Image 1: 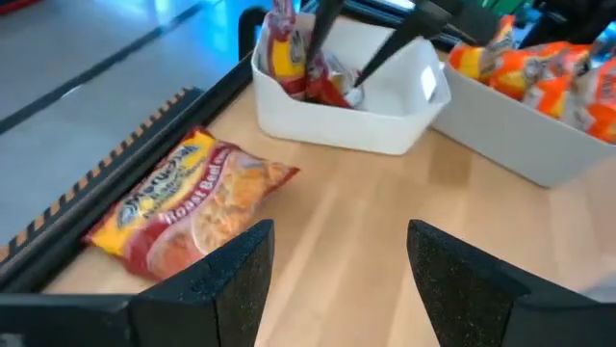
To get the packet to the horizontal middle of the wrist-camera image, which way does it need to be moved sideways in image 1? right
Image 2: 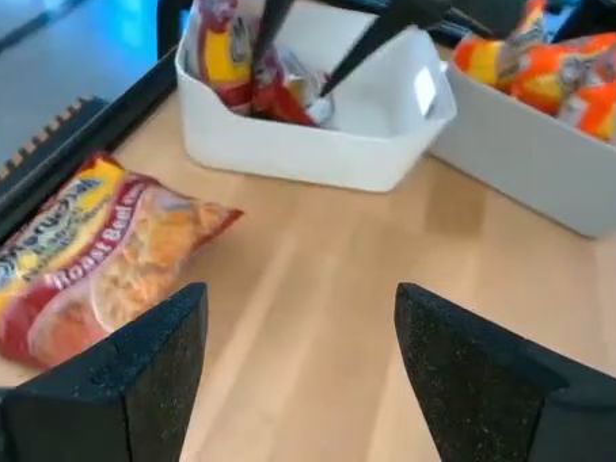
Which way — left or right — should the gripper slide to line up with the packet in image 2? left
